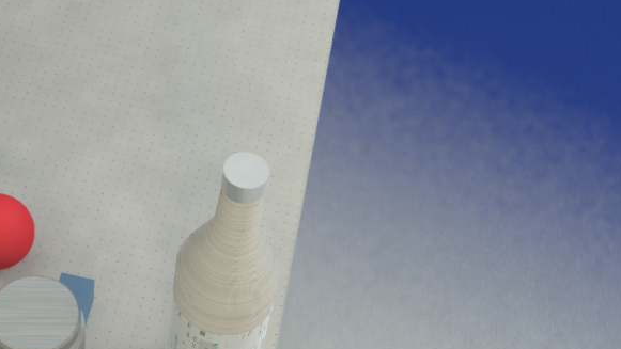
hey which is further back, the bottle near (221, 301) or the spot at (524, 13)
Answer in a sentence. The farther one is the spot at (524, 13).
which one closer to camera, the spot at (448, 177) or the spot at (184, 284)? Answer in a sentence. The spot at (184, 284) is in front.
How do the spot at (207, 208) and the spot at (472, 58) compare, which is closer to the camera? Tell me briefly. the spot at (207, 208)
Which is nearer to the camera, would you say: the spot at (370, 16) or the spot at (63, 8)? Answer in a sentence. The spot at (63, 8) is closer to the camera.
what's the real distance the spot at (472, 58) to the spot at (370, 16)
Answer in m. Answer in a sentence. My estimate is 0.21m.
